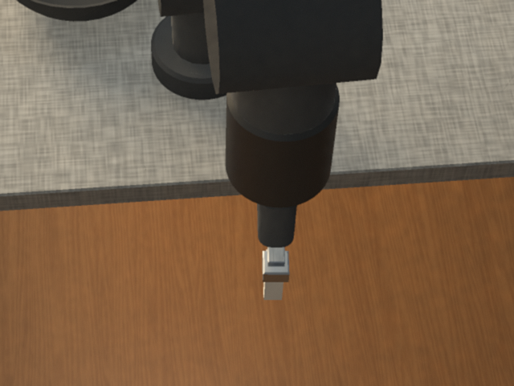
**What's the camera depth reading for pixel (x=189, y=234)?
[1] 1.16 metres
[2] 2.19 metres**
2

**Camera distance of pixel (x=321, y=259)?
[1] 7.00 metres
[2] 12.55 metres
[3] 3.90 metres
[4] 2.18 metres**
4

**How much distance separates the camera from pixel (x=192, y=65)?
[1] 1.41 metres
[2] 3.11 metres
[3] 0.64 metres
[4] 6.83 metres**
1

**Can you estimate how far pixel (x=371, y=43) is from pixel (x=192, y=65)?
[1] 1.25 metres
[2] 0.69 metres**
2

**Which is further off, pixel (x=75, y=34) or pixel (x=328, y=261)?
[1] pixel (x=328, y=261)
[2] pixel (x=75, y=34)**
1

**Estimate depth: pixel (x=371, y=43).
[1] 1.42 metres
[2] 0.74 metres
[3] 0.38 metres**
2

